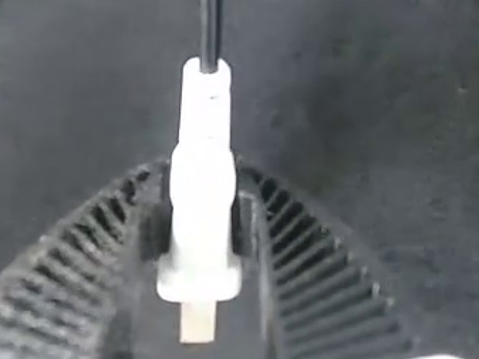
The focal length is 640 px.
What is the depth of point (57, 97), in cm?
15.4
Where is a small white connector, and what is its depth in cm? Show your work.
Position in the image: (199, 275)
Edge pixels: (199, 61), (199, 342)
Size in pixels = 342 - 61 = 281 px
Real size ~ 5.3 cm
Depth = focal length * real size / size in pixels = 640 * 5.3 / 281 = 12.1 cm
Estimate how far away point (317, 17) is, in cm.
13.9
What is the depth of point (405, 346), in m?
0.087
